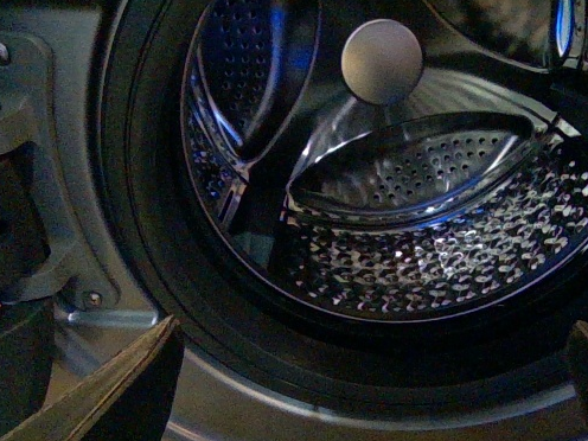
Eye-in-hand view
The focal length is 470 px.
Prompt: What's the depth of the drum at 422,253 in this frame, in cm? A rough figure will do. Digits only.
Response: 64

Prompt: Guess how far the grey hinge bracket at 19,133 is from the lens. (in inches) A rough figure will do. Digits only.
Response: 9

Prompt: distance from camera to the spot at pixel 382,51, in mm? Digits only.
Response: 625

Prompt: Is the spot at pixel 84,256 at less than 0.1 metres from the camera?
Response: no

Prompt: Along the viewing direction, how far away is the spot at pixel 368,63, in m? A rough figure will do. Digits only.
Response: 0.63

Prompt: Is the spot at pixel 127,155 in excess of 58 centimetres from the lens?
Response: no

